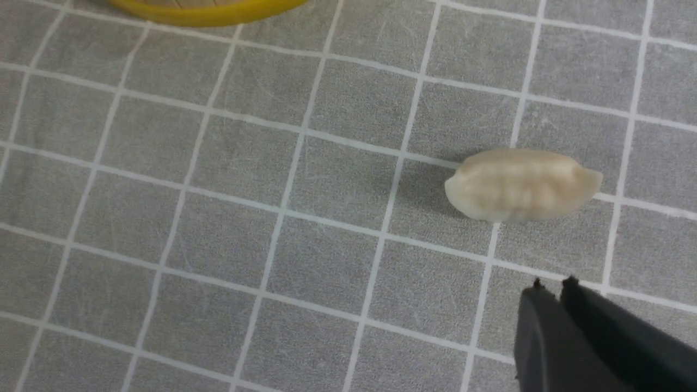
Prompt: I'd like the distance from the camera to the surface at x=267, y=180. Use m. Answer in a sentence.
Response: The surface at x=267, y=180 lies at roughly 0.231m from the camera.

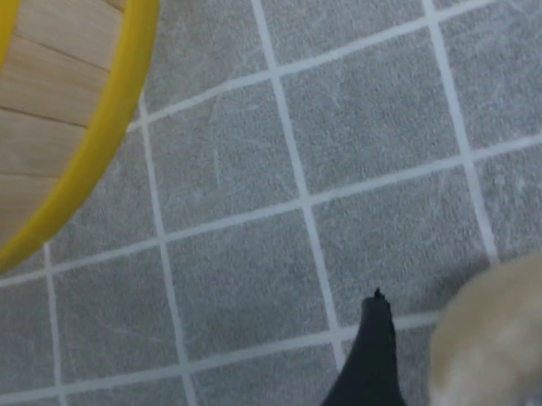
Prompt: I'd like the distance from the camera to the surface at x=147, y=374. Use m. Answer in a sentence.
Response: The surface at x=147, y=374 lies at roughly 0.167m from the camera.

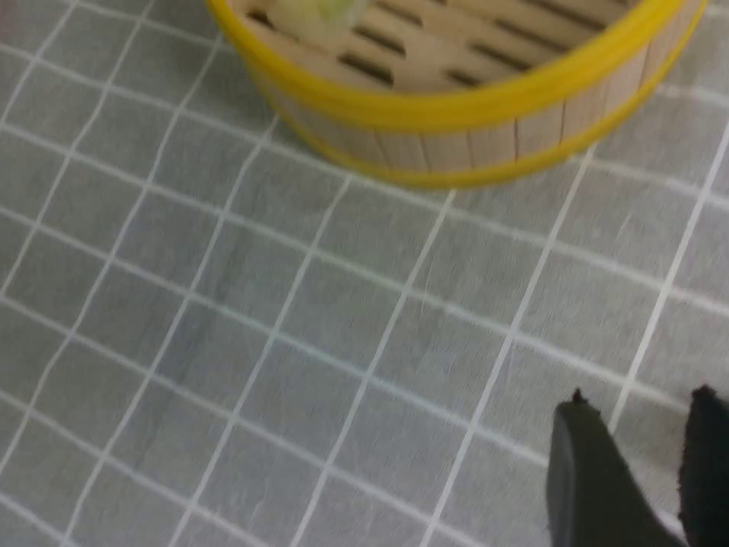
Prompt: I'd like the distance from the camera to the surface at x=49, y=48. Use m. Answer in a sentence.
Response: The surface at x=49, y=48 lies at roughly 0.374m from the camera.

